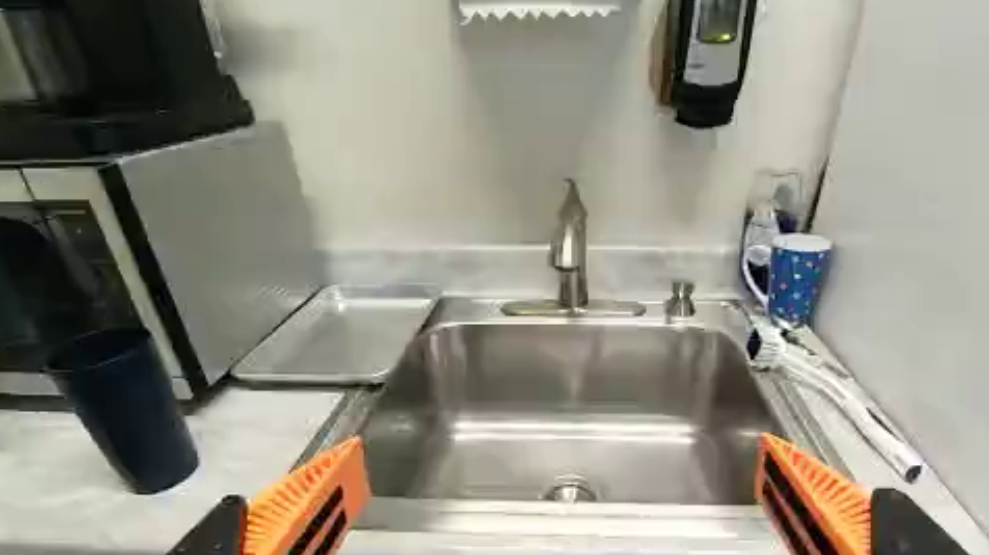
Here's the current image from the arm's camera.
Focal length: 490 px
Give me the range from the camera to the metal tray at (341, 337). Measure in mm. 816 millimetres
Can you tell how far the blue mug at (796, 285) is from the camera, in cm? 78.6 centimetres
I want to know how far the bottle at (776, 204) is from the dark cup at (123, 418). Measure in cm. 93.9 centimetres
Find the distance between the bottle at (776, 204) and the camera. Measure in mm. 852 millimetres
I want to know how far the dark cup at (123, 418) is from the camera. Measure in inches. 18.8 inches
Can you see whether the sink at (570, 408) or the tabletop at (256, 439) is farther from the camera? The sink
